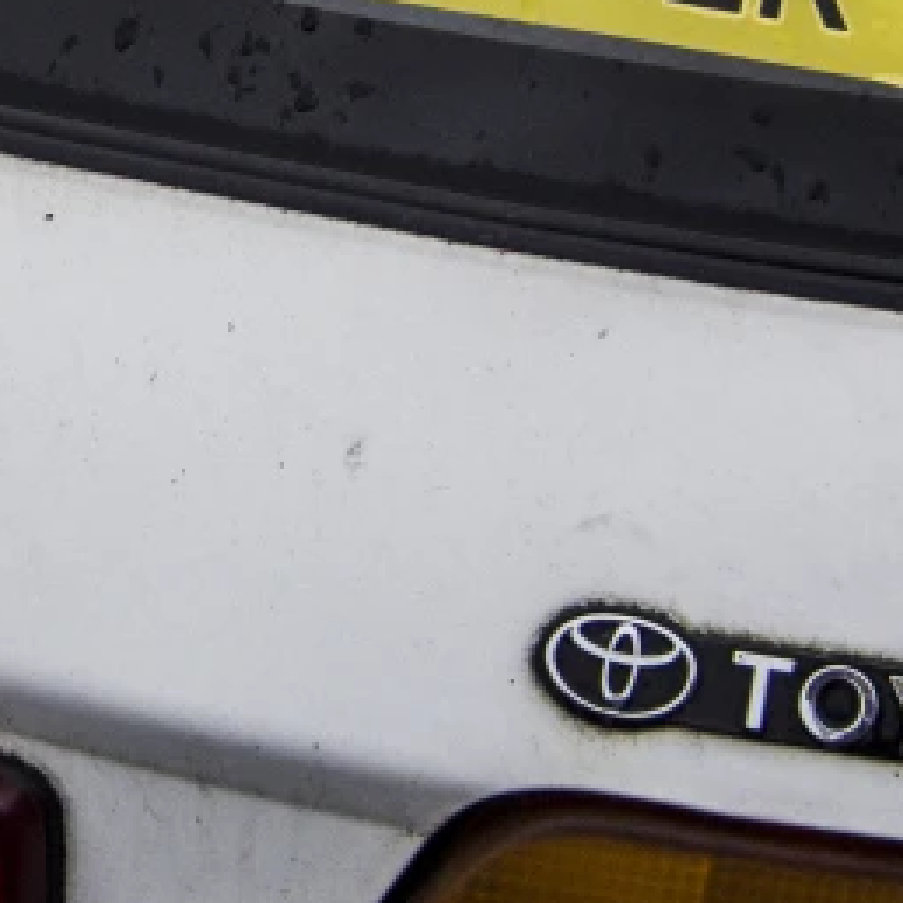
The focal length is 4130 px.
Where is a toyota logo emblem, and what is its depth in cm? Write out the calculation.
Position in the image: (617, 666)
Edges: (540, 649), (691, 684)
Apparent size = √((691 − 540)² + (684 − 649)²) = 155 px
Real size ≈ 4.3 cm
Distance from the camera = focal length × real size ÷ apparent size = 4130 × 4.3 ÷ 155 = 114.6 cm
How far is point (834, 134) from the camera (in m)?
1.214
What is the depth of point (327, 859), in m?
1.172
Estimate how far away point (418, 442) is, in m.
1.171
